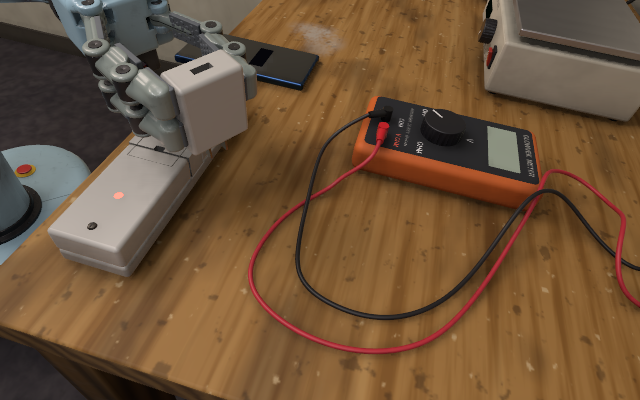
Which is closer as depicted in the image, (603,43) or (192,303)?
(192,303)

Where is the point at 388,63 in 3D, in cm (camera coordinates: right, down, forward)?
(8.4, -16.8, 50.0)

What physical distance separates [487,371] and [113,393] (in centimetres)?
29.8

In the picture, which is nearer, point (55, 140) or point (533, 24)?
point (533, 24)

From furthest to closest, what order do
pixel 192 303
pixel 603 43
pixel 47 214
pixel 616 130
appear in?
pixel 47 214 > pixel 616 130 > pixel 603 43 > pixel 192 303

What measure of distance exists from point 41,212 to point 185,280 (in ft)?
2.926

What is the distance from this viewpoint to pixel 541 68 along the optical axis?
434 mm

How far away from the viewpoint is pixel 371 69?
1.593 feet

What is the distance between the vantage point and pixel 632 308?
291 mm

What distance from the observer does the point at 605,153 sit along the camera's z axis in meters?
0.416

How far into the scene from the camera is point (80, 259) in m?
0.266

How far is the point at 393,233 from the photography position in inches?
12.46

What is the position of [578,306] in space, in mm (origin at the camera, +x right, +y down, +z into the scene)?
(183, 76, 288)

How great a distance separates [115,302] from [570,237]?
345 mm

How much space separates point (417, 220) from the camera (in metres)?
0.328

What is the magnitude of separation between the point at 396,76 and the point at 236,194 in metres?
0.261

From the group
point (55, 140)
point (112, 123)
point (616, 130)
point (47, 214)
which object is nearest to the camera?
point (616, 130)

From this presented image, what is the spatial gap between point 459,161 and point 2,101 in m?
1.928

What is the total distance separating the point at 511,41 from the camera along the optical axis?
16.78 inches

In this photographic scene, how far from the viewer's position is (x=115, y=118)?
63.78 inches

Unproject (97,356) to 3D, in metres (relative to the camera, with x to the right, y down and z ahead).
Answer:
(-0.129, 0.091, 0.235)

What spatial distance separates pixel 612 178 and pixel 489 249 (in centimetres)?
18.8

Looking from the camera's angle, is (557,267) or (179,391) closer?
(179,391)
